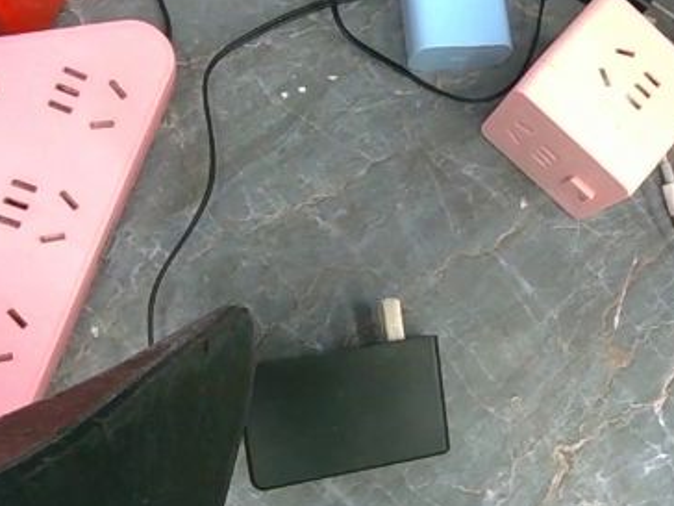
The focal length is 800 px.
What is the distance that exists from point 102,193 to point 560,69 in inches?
6.53

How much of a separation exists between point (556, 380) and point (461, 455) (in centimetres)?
5.0

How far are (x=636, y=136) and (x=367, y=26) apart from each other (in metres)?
0.125

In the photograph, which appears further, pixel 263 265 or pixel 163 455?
pixel 263 265

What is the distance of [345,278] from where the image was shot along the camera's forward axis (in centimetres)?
32.6

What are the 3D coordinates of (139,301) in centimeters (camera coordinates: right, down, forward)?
(-7.1, 1.8, 31.9)

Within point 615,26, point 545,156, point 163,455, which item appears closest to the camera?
point 163,455

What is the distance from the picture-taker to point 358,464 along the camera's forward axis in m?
0.289

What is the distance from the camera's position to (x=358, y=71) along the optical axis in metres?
0.337

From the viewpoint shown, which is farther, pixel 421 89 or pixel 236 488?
pixel 421 89

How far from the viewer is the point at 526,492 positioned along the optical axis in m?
0.320

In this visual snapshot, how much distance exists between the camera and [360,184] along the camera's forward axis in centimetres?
33.1

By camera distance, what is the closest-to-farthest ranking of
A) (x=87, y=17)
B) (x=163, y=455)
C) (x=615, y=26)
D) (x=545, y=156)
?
1. (x=163, y=455)
2. (x=615, y=26)
3. (x=545, y=156)
4. (x=87, y=17)

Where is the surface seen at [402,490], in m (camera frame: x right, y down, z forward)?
(0.027, 0.092, 0.317)

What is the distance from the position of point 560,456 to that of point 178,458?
238 millimetres

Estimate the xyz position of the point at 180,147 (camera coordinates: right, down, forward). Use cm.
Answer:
(-5.9, -4.2, 32.8)

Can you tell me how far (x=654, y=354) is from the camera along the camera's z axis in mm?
331

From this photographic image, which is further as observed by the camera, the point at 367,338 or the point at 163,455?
the point at 367,338

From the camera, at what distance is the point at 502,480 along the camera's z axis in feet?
1.049

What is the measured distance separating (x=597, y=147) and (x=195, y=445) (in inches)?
7.93

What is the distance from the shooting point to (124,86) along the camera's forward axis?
295 millimetres

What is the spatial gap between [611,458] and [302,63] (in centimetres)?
20.9

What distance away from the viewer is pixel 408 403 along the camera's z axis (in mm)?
291
